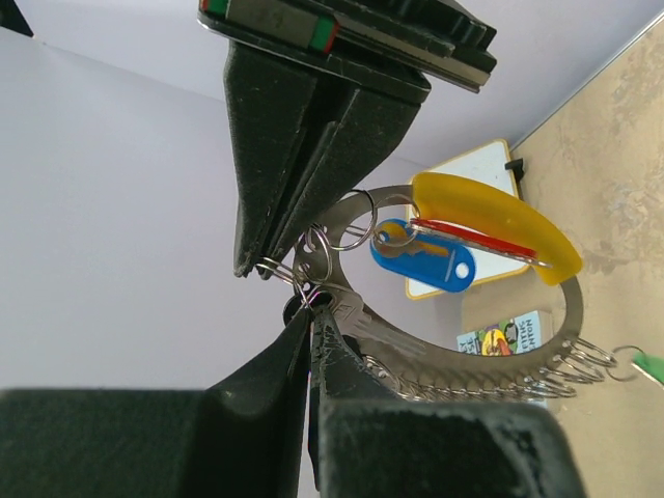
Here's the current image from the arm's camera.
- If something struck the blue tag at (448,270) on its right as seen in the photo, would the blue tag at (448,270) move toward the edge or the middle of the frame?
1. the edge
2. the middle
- 2
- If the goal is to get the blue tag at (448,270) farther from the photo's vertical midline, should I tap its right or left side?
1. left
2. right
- 1
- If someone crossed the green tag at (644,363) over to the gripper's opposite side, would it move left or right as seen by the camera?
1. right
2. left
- 2
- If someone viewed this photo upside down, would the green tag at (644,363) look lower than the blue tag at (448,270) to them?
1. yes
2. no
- 2
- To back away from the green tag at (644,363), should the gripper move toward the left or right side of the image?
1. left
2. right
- 1
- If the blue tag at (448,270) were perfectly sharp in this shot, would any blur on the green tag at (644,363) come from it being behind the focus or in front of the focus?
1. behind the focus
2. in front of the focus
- 1
